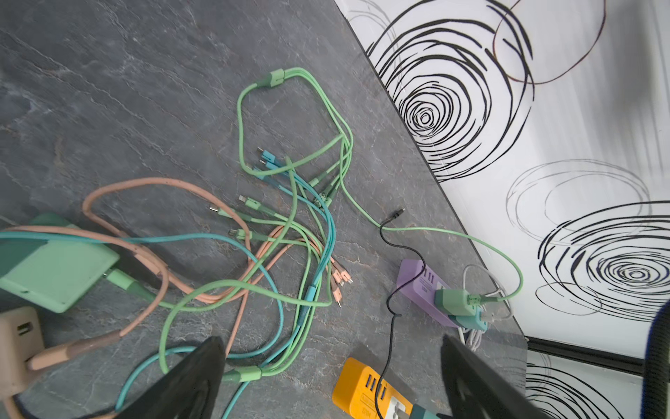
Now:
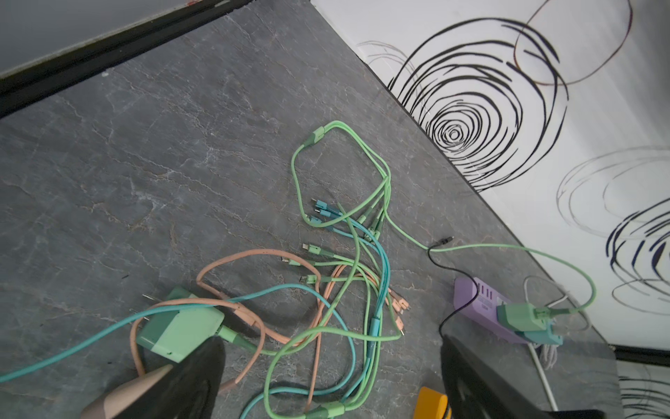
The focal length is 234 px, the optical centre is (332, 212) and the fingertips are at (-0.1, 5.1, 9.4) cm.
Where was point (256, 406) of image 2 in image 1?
[154, 364]
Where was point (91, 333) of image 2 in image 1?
out of view
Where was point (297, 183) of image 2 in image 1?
[241, 125]
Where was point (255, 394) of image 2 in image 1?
[155, 352]
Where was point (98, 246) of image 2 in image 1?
out of view
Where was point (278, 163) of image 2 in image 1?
[222, 98]
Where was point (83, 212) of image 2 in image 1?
out of view
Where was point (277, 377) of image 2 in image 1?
[186, 336]
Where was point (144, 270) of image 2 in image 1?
[7, 187]
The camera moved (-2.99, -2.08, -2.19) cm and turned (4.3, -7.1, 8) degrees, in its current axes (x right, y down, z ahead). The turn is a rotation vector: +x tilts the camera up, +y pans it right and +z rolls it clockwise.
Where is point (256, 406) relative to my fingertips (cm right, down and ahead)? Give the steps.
In image 1: (154, 364)
Lens distortion: small
Without the rotation = (154, 364) rotated by (-4.3, 7.1, -8) degrees = (211, 398)
Disparity in x = 211 − 256 = -45 px
Pixels from centre = 211 − 332 = -121 px
Depth = (focal length × move right − pixels from centre × move ahead) / disparity = (234 × (-2.99) − (-121) × (-2.19)) / (-45) = (-699.66 − 264.99) / (-45) = -964.65 / (-45) = 21.4 cm
Right of the camera ≈ -7.0 cm
Down from the camera ≈ 16.6 cm
From the fingertips = (right, down, depth) − fingertips = (-7.0, 16.6, 21.4) − (-0.1, 5.1, 9.4) = (-6.9, 11.5, 12.0) cm
Between the fingers? no
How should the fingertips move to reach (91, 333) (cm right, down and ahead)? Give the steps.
In image 1: out of view, so can't triangulate
Depth ≈ 17.1 cm
Right of the camera ≈ -17.7 cm
Down from the camera ≈ 8.3 cm
From the fingertips = (right, down, depth) − fingertips = (-17.7, 8.3, 17.1) − (-0.1, 5.1, 9.4) = (-17.6, 3.2, 7.7) cm
Between the fingers? no
